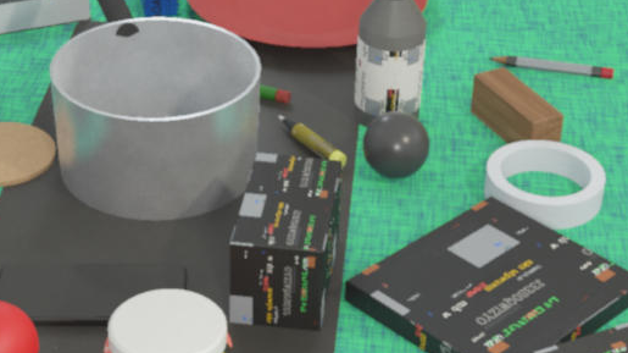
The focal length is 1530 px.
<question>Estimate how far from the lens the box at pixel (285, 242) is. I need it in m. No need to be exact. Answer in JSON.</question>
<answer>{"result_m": 1.09}</answer>
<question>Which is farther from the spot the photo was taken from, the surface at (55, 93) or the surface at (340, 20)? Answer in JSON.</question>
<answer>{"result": "surface at (340, 20)"}</answer>
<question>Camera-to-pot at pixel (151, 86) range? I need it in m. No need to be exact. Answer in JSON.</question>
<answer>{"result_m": 1.36}</answer>
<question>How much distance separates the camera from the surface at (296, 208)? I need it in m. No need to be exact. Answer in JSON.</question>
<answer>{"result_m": 1.13}</answer>
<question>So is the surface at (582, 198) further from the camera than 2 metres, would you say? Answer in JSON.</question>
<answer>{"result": false}</answer>
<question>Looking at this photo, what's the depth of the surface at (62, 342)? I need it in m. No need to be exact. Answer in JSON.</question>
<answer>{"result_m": 1.11}</answer>
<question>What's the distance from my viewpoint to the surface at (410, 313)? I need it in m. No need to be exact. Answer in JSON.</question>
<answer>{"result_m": 1.12}</answer>
